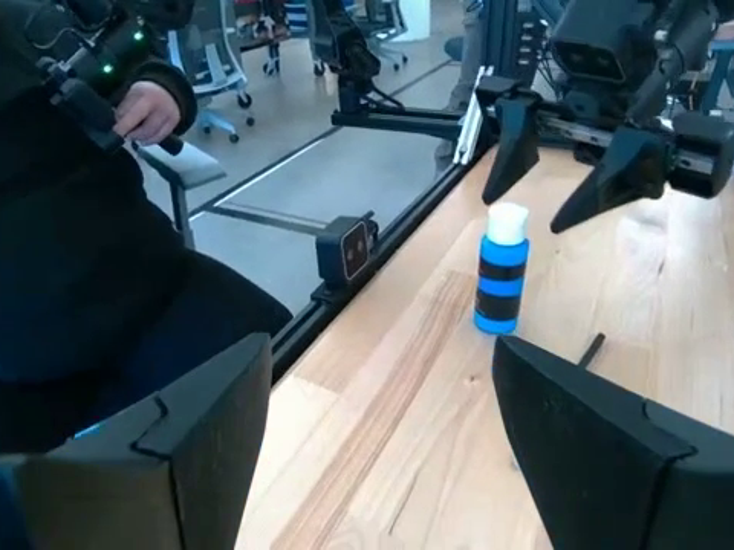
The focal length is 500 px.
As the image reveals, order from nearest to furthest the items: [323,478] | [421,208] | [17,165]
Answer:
[323,478] < [17,165] < [421,208]

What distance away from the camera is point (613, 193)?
13.51 inches

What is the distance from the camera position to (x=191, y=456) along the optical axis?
0.207 feet

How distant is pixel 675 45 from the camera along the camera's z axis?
1.153ft

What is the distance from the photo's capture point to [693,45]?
362 mm

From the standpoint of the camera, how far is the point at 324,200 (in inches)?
102.51

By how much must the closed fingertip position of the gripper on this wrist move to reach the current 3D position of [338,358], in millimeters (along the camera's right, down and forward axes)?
(-27, 46, 269)

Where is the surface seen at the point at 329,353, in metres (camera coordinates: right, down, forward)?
(-0.030, 0.061, 0.383)

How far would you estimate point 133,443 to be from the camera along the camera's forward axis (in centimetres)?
6.0

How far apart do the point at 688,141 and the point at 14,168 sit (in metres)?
0.468

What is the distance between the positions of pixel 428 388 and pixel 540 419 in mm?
266

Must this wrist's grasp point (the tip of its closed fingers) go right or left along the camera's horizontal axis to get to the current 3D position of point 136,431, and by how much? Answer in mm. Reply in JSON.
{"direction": "left", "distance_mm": 35}

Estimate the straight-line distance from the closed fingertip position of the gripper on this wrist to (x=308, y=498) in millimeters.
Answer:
207

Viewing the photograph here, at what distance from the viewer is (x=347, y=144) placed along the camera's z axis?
3357 millimetres

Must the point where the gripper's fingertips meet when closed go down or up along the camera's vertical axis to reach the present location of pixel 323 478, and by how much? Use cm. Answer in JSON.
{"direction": "down", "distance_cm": 10.2}

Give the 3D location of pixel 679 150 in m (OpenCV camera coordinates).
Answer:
(0.199, -0.079, 0.325)

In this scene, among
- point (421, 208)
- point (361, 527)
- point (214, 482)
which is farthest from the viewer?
point (421, 208)

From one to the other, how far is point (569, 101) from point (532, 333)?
0.174m

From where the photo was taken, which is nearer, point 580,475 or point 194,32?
point 580,475

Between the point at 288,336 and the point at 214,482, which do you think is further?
the point at 288,336

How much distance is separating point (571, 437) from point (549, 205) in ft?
1.767

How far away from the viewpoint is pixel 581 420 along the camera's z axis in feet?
0.251

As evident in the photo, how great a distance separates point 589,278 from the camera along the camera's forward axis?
0.454 metres

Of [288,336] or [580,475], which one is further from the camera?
[288,336]

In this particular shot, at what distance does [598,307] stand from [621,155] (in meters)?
0.142

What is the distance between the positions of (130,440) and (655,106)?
393mm

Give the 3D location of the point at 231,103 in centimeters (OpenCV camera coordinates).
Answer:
(-112.2, -141.9, 403.4)
